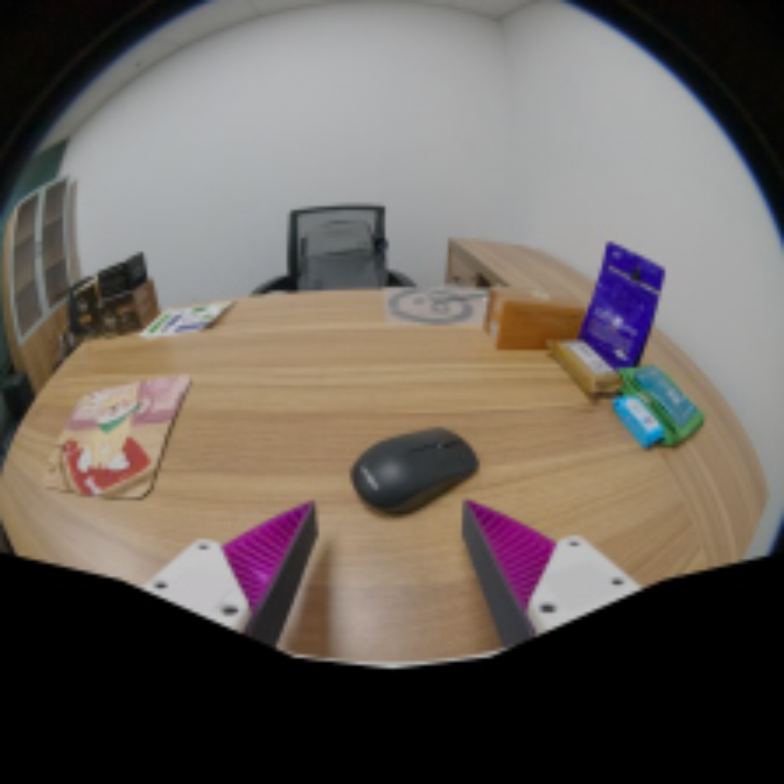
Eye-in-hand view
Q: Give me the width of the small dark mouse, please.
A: Close to 2.3 inches.
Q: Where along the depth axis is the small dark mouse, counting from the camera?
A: Roughly 8.5 inches.
